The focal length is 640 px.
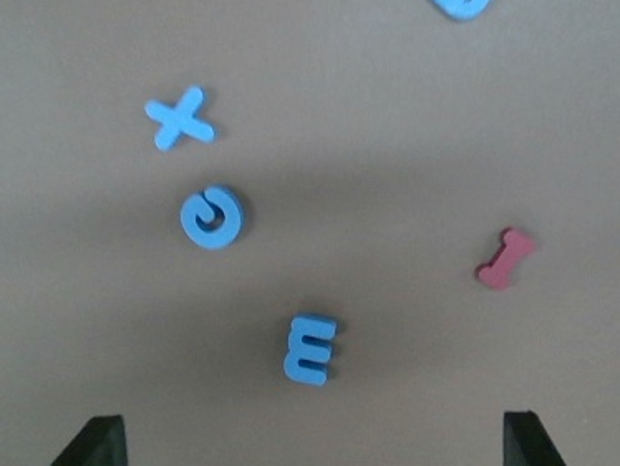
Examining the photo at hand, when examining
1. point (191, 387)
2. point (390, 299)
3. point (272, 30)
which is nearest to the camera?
point (272, 30)

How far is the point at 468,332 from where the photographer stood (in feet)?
1.13

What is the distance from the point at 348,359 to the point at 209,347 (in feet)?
0.25

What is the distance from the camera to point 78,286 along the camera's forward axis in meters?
0.36

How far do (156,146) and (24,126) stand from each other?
0.238ft

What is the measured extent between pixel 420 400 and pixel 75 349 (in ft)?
0.64

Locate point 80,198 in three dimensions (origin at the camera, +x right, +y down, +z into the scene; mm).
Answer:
(-123, -19, 354)

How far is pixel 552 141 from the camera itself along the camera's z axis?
31.6cm

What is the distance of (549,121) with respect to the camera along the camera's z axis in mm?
314

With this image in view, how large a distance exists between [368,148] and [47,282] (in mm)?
193

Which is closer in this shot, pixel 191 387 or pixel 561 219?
pixel 561 219

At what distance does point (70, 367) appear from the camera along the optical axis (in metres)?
0.38

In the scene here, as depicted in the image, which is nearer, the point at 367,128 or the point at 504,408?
the point at 367,128

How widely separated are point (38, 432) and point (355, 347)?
19.1 cm

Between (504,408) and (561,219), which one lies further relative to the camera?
(504,408)

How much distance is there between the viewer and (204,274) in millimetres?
355

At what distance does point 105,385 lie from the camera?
1.237 feet

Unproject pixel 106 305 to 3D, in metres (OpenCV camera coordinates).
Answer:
(-0.111, 0.040, 0.366)

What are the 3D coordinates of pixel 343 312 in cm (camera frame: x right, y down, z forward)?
(1.9, 4.3, 35.0)

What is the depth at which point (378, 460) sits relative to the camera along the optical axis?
0.37 meters

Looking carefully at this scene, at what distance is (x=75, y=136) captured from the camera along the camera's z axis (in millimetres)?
346

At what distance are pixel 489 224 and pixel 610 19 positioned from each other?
0.12 m

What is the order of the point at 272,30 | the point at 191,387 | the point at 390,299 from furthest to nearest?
the point at 191,387 > the point at 390,299 > the point at 272,30
